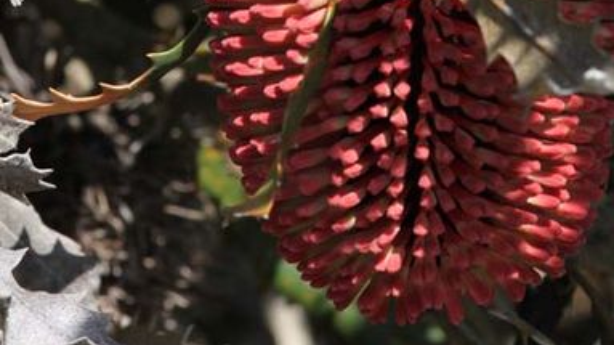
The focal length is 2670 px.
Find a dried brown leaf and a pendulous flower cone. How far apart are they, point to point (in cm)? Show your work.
Dried brown leaf: at (74, 101), depth ≈ 54.5 cm
Pendulous flower cone: at (404, 85), depth ≈ 51.5 cm
Difference in the image plane ≈ 6.8 cm
Depth difference = 54.5 − 51.5 = 3.0 cm
Straight-line distance = √(difference in the image plane² + depth difference²) = √(6.8² + 3.0²) = 7.4 cm
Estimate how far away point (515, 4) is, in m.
0.493
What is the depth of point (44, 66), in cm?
70.5
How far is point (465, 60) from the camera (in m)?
0.517
